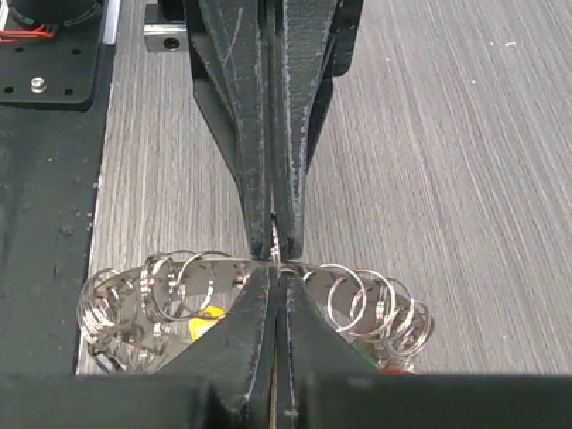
Q1. Need depth of the spot at pixel (476, 258) from the camera.
1) 14.2 inches 2) 21.3 inches
A1. 1)

Q2. please estimate depth for the spot at pixel (519, 57)
1) 35.5 inches 2) 18.6 inches
A2. 2)

Q3. What depth would a depth sensor at the camera report for the spot at pixel (397, 19)?
1) 9.1 inches 2) 18.9 inches
A3. 2)

Q4. Find the distance between the spot at pixel (449, 9) and the camera.
1) 3.2 inches 2) 10.7 inches 3) 19.5 inches 4) 5.9 inches
A4. 3)

Q5. For this image, is the spot at pixel (243, 43) less than 9.1 inches away from the camera?
1) Yes 2) No
A5. 1)

